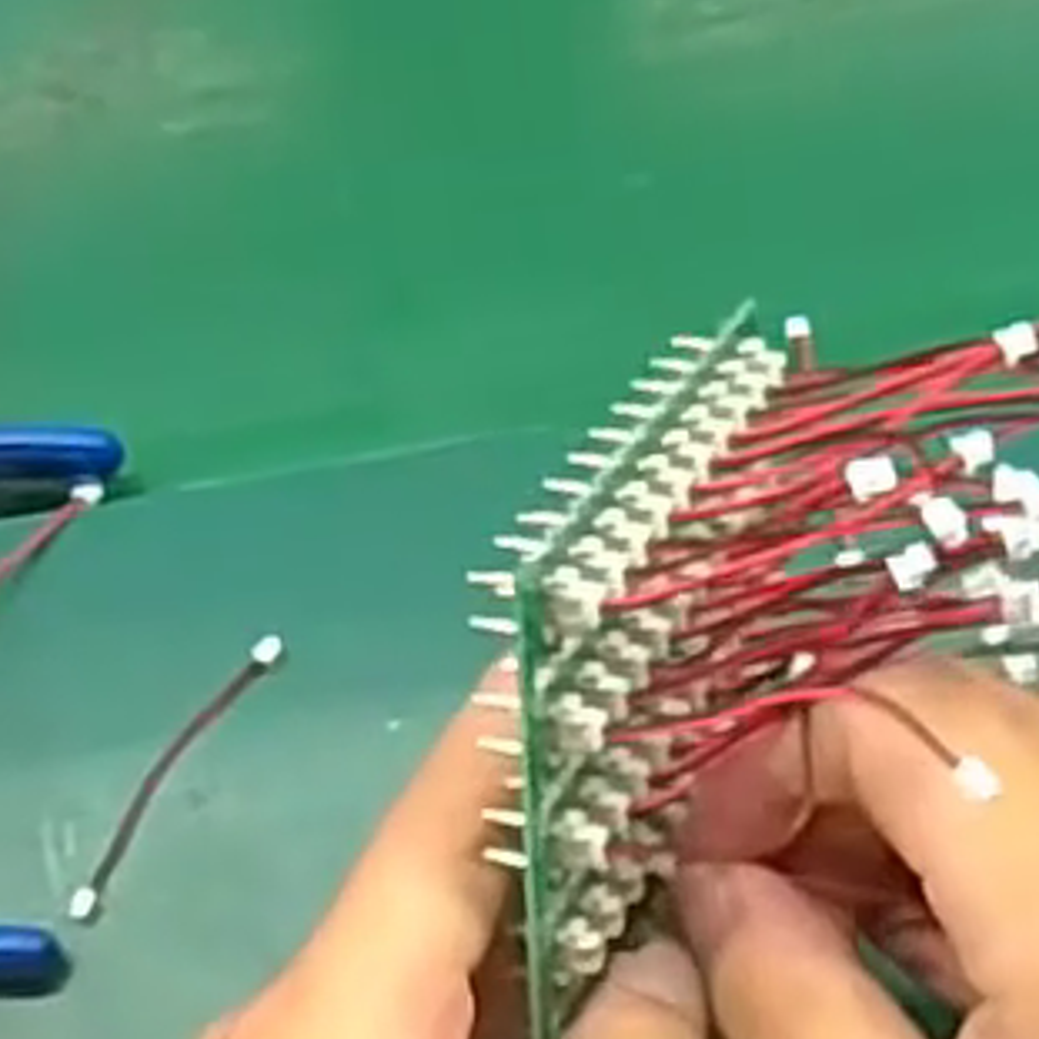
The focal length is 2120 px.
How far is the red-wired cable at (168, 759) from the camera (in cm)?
35.6
